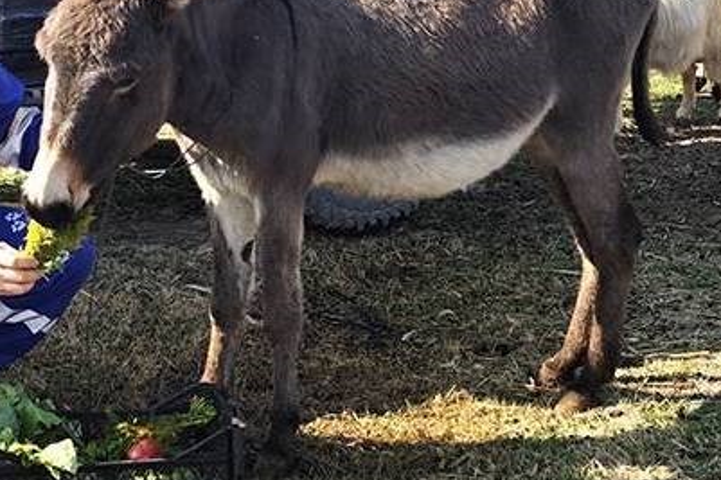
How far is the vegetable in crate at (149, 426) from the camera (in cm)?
366.8
